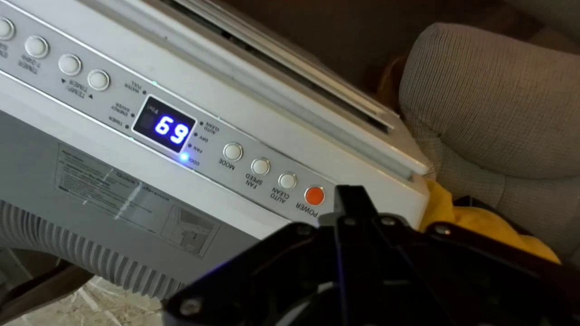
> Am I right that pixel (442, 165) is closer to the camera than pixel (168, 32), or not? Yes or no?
no
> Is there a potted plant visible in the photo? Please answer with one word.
No
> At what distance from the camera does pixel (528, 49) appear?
598 mm
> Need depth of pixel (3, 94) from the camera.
250 mm
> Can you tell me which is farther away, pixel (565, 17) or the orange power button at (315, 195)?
pixel (565, 17)
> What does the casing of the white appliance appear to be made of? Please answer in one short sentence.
The casing of the white appliance appears to be made of plastic.
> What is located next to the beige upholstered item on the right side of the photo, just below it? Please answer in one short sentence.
A yellow item that looks like fabric is next to the beige upholstered item.
